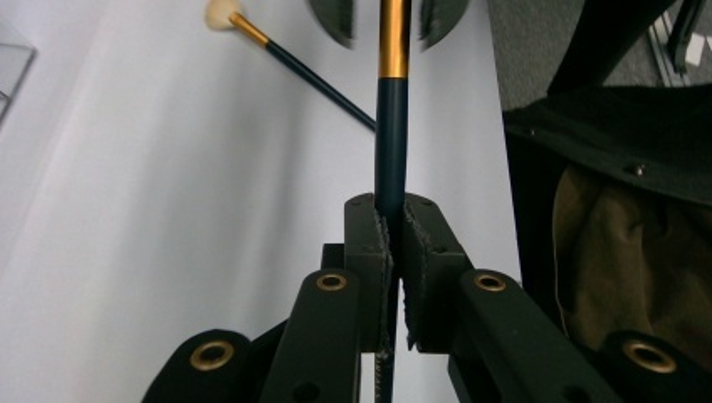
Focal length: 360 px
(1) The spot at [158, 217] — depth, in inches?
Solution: 7.9 inches.
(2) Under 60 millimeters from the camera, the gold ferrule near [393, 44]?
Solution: No.
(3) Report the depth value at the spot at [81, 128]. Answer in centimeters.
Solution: 21.9 centimeters.
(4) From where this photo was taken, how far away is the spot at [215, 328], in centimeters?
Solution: 18.3 centimeters.
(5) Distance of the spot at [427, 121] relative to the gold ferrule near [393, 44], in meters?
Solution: 0.146 meters.
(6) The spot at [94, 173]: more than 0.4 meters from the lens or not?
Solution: No.
